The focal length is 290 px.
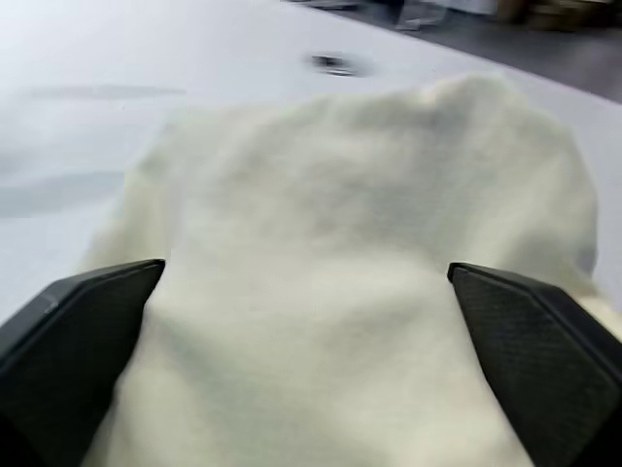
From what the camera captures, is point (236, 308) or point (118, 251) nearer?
point (236, 308)

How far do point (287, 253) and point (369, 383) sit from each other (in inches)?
1.67

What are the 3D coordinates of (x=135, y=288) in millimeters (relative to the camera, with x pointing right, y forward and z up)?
(-45, 76, -10)

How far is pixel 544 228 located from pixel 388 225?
54 mm

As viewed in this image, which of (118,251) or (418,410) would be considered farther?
(118,251)

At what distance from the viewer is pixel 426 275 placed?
90 millimetres

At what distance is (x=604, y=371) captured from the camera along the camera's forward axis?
0.050 metres

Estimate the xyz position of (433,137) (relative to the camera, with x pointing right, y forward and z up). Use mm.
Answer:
(46, 111, 43)

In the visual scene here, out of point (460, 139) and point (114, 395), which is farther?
point (460, 139)

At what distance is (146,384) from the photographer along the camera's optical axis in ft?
0.229

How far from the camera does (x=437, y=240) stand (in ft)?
0.323

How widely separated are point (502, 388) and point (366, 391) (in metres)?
0.032

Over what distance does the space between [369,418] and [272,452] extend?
0.90 inches

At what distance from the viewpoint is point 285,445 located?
6.4 centimetres

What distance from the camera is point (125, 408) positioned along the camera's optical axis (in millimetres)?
68

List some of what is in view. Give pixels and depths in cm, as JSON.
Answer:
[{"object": "T-shirt", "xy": [369, 194], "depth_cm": 10.1}]

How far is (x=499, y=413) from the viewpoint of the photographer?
69 mm

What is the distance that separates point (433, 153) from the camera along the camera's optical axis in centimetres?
10.9
